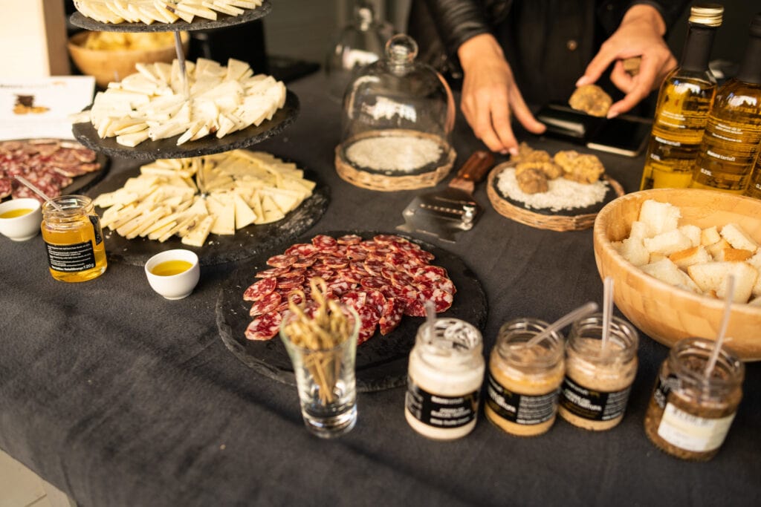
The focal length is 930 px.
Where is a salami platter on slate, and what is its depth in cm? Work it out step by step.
Pixel: (353, 283)
Endpoints: (216, 311), (481, 288)
Apparent size = sqrt((481 - 216)^2 + (311 - 288)^2) = 266 px
Real size ≈ 28.9 cm
Depth = focal length * real size / apparent size = 930 * 28.9 / 266 = 101.0 cm
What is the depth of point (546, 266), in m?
1.091
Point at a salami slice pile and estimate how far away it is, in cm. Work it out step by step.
Pixel: (352, 281)
Endpoints: (246, 289), (448, 277)
Apparent size = sqrt((448 - 246)^2 + (289 - 277)^2) = 202 px
Real size ≈ 22.4 cm
Depth = focal length * real size / apparent size = 930 * 22.4 / 202 = 103.1 cm
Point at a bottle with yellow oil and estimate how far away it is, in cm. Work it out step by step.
Pixel: (683, 106)
Endpoints: (661, 187), (710, 4)
Apparent size = sqrt((710 - 661)^2 + (187 - 4)^2) = 189 px
Real size ≈ 22.2 cm
Depth = focal length * real size / apparent size = 930 * 22.2 / 189 = 109.2 cm
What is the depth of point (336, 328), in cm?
82.3
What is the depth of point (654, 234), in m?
0.983
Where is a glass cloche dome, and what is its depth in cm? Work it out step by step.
Pixel: (397, 122)
Endpoints: (387, 189), (407, 36)
Apparent size = sqrt((407 - 387)^2 + (189 - 36)^2) = 154 px
Real size ≈ 22.5 cm
Depth = focal length * real size / apparent size = 930 * 22.5 / 154 = 135.9 cm
